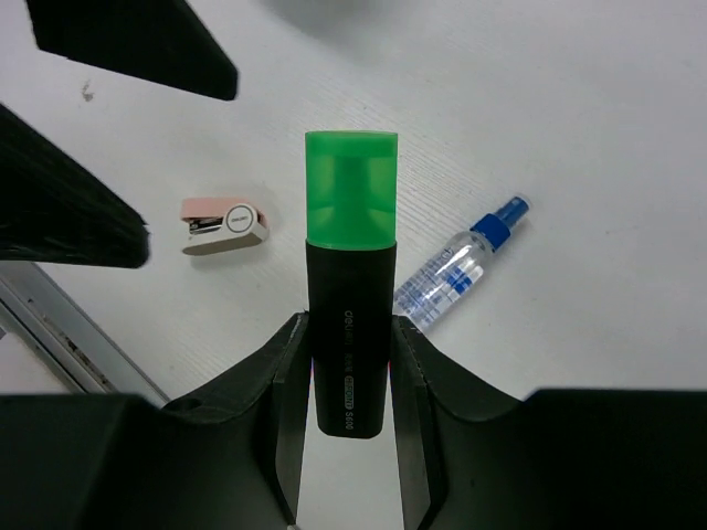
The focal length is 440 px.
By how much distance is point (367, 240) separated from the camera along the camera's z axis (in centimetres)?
12.1

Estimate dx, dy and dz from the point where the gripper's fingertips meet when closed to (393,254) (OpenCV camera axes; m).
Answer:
(0.013, -0.023, -0.020)

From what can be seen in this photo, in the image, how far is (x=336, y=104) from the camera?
348mm

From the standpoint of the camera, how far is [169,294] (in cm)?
33.8

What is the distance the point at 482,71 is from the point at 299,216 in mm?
180

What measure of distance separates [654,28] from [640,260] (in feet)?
0.58

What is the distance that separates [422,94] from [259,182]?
14.6 cm

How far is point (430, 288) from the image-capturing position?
285 millimetres

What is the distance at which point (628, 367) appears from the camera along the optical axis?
276 millimetres

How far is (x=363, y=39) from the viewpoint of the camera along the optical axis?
1.169 ft

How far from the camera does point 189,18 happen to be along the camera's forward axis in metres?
0.16

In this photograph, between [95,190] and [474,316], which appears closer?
[95,190]

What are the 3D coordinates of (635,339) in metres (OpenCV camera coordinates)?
(0.185, 0.049, 0.279)

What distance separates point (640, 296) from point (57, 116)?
495 mm

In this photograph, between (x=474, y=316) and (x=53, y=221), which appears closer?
(x=53, y=221)

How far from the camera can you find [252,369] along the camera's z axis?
9.5 centimetres

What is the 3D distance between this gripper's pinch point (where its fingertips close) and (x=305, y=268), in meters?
0.18

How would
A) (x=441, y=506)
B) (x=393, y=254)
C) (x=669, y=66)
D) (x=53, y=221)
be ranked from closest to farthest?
(x=441, y=506) → (x=53, y=221) → (x=393, y=254) → (x=669, y=66)

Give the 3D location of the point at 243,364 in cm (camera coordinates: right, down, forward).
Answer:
(-2.4, 2.3, 9.8)

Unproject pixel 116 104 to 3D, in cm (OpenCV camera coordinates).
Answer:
(-20.8, -14.1, 38.4)

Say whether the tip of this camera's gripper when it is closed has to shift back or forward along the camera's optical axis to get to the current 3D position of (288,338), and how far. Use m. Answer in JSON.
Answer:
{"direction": "back", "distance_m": 0.032}

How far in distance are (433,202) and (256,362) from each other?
0.24 metres

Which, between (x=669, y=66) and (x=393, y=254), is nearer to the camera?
(x=393, y=254)

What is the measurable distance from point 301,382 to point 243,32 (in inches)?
14.62

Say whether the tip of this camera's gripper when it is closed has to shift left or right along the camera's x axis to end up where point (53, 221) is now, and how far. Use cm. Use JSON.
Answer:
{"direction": "left", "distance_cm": 6.4}

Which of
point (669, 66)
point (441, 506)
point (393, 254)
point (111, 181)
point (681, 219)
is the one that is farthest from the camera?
point (111, 181)

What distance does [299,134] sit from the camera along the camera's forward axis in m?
0.35
